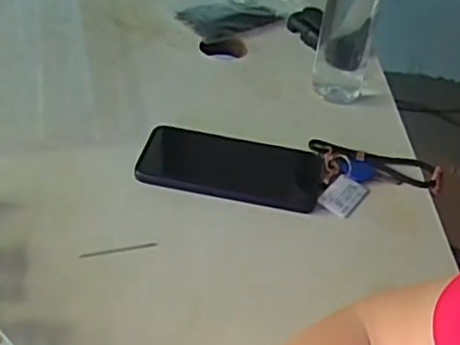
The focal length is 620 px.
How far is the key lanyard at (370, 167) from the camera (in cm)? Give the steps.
Edge pixels: (308, 145), (442, 172)
Physical size ≈ 13.0 cm
Size in pixels = √((442 - 308)² + (172 - 145)²) = 137 px
Depth = focal length × physical size / size in pixels = 620 × 13.0 / 137 = 58.8 cm
